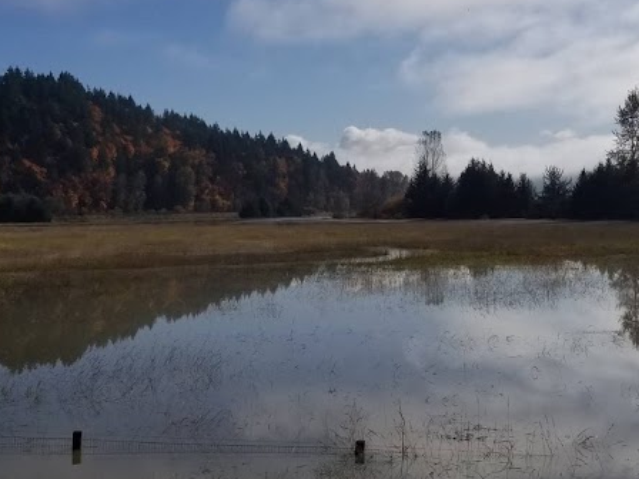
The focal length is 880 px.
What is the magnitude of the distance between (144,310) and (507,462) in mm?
19061

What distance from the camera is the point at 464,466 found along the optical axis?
11966mm

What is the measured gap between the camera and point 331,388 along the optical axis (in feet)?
56.6

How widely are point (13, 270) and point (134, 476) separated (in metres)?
31.8

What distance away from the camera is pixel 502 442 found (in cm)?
1305

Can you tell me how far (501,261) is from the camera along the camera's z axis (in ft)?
151

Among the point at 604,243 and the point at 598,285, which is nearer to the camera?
the point at 598,285

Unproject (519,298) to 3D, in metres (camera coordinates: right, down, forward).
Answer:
(7.08, 2.09, 30.59)

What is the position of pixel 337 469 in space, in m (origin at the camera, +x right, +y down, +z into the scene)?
(0.26, 3.11, 12.09)

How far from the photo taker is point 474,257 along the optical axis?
4928 centimetres

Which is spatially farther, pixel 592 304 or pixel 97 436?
pixel 592 304

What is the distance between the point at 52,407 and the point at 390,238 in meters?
53.7

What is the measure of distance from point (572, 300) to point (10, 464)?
21.3m

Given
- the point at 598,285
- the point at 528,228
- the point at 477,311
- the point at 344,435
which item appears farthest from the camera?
the point at 528,228

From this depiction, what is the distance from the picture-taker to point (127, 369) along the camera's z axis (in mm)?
19362

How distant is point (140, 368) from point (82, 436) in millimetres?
5550

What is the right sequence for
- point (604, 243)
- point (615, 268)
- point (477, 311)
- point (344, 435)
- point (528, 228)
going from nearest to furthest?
point (344, 435), point (477, 311), point (615, 268), point (604, 243), point (528, 228)

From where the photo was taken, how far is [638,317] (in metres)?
25.3

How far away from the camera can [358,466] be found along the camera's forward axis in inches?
476

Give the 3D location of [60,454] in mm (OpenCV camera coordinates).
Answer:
(-3771, 3138, 13383)

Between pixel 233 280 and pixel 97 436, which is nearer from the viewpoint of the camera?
pixel 97 436

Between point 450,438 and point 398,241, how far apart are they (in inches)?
2061

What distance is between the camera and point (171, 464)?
12.7 meters
